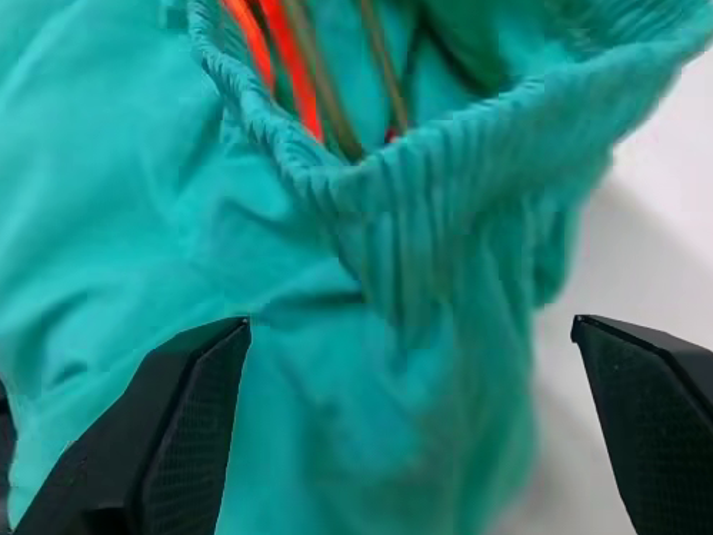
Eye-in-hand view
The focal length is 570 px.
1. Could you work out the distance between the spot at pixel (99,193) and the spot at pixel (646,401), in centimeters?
roughly 14.3 centimeters
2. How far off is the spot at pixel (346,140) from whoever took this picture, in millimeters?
I'd estimate 144 millimeters.
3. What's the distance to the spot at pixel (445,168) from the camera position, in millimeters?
Around 79 millimeters.
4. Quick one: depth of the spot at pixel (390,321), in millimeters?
99 millimeters, roughly.
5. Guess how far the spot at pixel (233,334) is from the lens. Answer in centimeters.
It's roughly 9.3 centimeters from the lens.
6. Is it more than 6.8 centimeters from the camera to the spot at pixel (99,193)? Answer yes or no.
Yes
